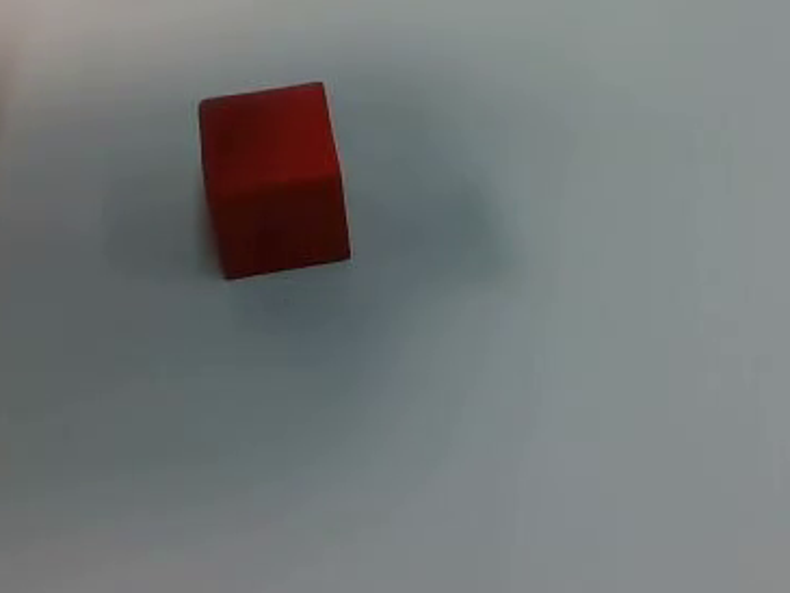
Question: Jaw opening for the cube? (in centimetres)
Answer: 4.8

